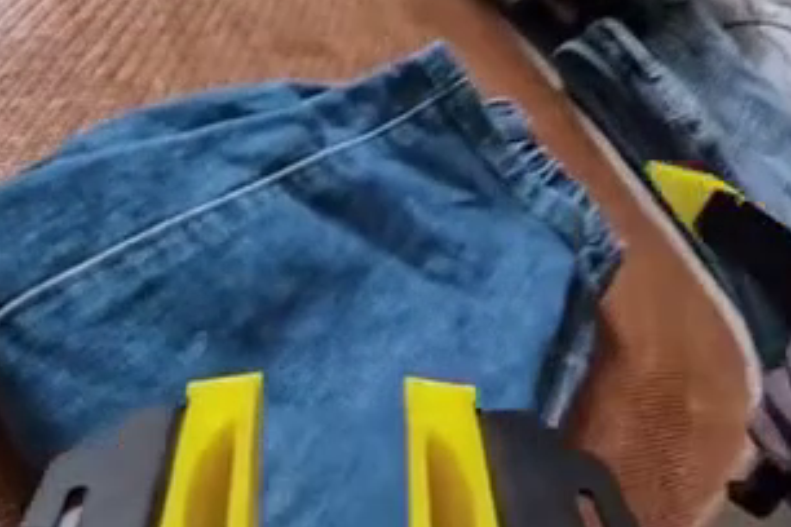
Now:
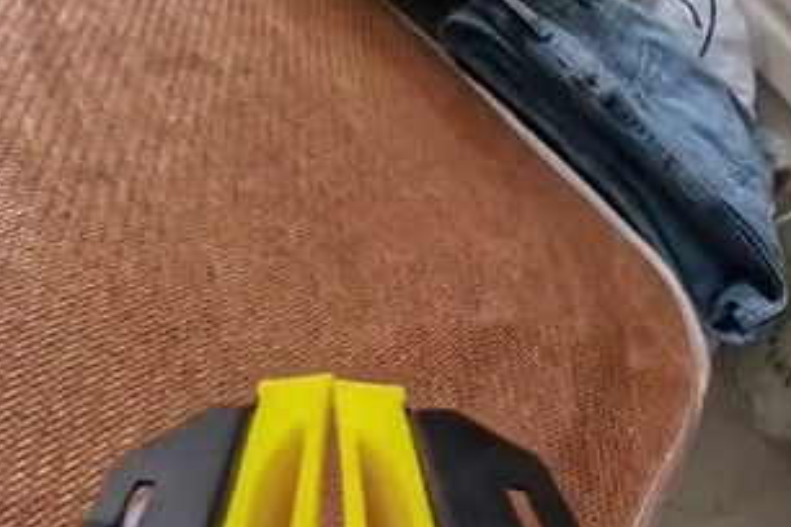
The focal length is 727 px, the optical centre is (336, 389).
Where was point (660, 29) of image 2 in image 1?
[764, 87]
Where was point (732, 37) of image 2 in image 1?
out of view
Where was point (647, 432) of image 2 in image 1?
[695, 475]
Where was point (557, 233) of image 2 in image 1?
[638, 270]
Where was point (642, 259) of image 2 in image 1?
[715, 308]
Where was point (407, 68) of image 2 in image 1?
[516, 88]
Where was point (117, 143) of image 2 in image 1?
hidden
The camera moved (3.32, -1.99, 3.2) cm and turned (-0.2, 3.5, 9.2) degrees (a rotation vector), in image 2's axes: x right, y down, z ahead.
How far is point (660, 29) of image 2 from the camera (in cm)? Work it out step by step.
In image 1: (764, 87)
Lens distortion: too large to triangulate
Estimated depth ≈ 152.9 cm
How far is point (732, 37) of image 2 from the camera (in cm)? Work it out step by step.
In image 1: out of view, so can't triangulate
Estimated depth ≈ 191.8 cm
